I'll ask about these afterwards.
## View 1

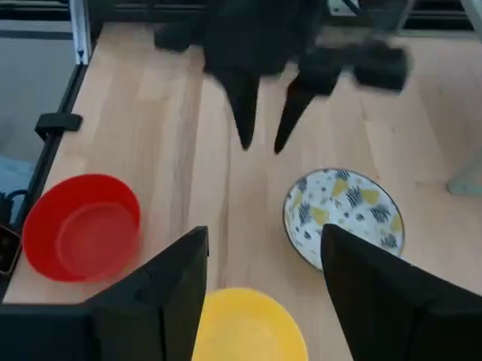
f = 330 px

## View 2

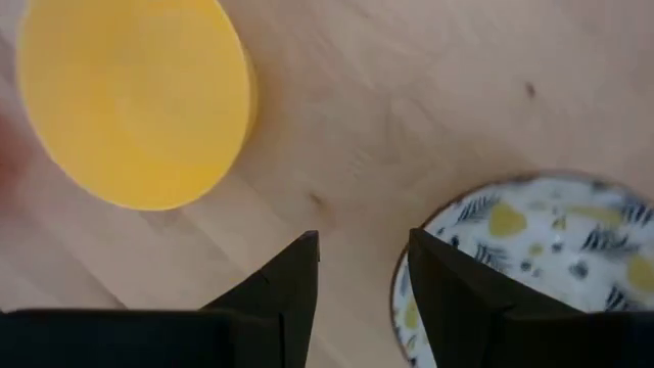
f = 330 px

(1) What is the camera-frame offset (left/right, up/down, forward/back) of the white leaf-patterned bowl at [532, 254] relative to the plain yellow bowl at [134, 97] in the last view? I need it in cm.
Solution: right 23.3 cm, then down 9.3 cm, then back 2.1 cm
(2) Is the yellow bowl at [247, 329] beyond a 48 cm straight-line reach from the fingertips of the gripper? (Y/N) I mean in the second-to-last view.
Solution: N
